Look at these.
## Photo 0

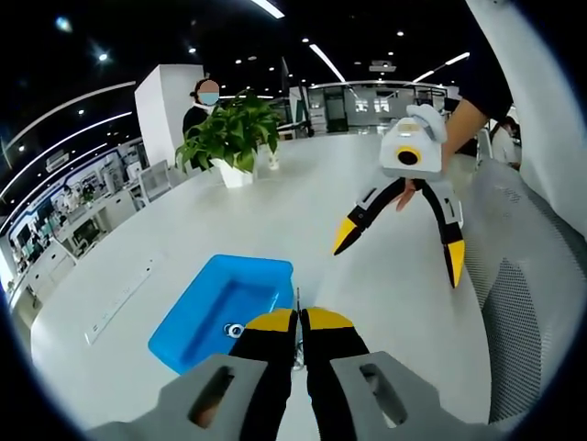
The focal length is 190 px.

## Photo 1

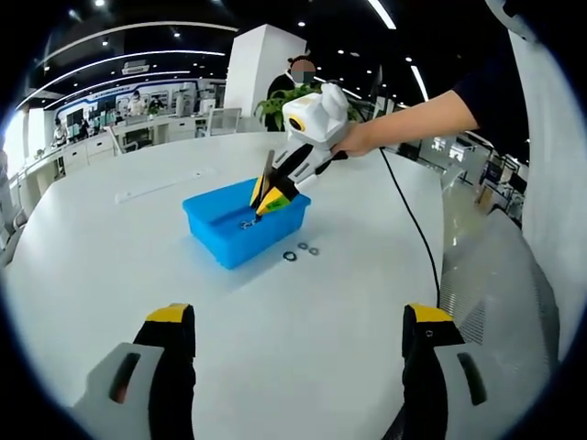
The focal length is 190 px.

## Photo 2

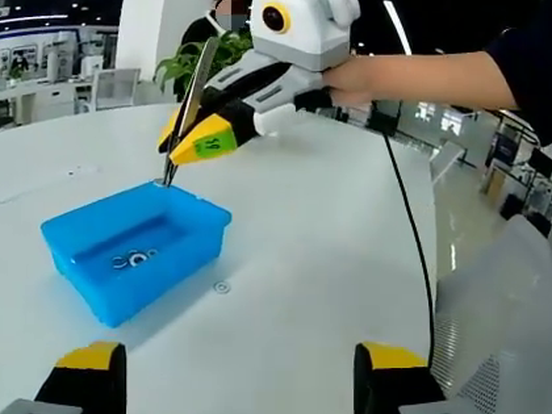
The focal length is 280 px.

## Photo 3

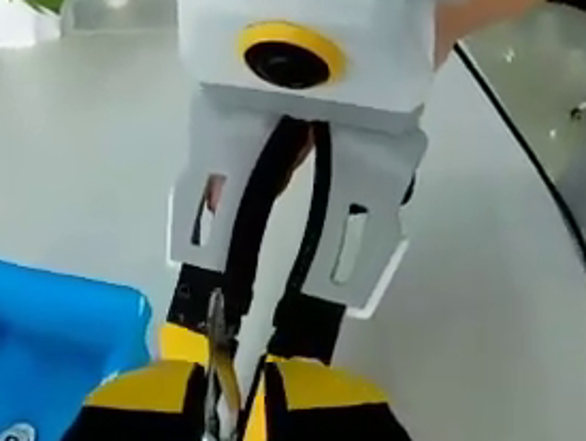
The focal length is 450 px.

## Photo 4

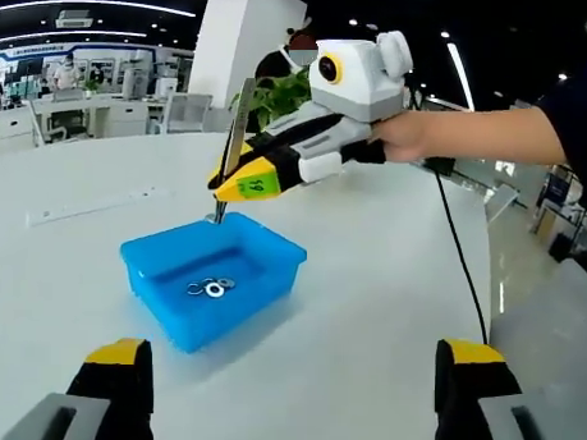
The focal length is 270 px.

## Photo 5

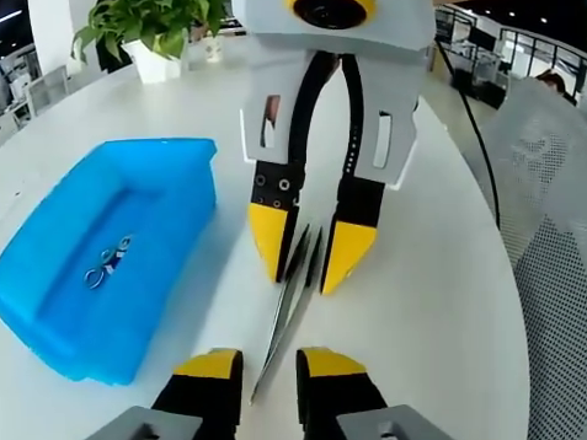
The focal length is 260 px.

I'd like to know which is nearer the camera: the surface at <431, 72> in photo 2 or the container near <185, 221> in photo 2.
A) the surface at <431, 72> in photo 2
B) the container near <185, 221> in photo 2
A) the surface at <431, 72> in photo 2
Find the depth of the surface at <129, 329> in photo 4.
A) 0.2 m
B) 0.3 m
A) 0.2 m
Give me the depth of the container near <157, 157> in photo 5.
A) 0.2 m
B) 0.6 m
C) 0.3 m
A) 0.2 m
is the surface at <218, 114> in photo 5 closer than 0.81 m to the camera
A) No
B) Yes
B) Yes
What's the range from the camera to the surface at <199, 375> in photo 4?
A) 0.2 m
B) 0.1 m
A) 0.2 m
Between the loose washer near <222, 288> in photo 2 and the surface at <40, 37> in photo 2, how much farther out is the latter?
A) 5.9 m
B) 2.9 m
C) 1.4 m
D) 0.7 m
B) 2.9 m
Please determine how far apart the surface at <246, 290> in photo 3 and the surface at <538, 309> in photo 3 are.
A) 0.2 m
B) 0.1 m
A) 0.2 m
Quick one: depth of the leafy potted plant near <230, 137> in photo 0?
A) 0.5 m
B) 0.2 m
A) 0.5 m
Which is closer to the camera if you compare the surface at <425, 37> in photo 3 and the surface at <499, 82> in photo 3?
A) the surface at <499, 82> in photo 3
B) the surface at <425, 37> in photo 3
B) the surface at <425, 37> in photo 3
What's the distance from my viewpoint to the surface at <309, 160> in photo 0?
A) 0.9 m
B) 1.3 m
A) 0.9 m
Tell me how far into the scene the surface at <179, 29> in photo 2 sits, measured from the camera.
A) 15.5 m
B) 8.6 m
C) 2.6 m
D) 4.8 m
C) 2.6 m
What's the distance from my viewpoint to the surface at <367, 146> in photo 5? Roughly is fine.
0.1 m
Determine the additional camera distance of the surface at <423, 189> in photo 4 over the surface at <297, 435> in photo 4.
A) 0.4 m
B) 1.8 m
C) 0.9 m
C) 0.9 m
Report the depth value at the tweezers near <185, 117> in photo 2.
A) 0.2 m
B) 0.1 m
A) 0.2 m
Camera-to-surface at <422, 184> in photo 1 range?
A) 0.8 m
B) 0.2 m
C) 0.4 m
A) 0.8 m
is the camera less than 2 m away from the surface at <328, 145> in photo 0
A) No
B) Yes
B) Yes
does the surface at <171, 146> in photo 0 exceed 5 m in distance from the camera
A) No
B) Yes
A) No
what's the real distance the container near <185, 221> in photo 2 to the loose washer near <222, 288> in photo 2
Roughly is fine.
0.1 m
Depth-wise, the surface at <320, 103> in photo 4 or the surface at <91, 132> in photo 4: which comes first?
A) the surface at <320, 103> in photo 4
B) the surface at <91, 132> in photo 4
A) the surface at <320, 103> in photo 4
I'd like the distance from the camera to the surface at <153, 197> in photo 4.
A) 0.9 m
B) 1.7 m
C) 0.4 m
C) 0.4 m
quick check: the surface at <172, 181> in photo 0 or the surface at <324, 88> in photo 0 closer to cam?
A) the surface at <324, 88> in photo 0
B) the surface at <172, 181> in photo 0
B) the surface at <172, 181> in photo 0
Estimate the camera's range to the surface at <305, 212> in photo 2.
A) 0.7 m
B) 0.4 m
B) 0.4 m
